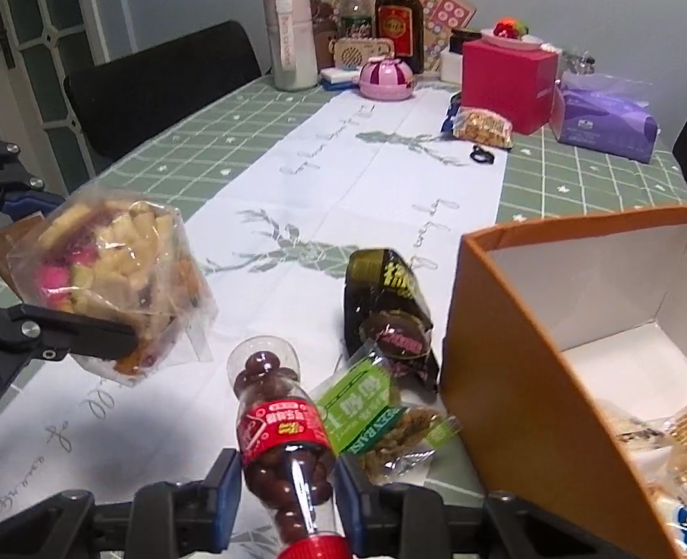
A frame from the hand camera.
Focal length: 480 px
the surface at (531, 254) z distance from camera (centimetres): 25.2
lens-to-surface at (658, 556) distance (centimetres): 10.9
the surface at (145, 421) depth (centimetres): 28.5
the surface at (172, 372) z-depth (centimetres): 31.8
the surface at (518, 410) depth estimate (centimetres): 20.0
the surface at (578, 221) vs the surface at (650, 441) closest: surface at (650, 441)
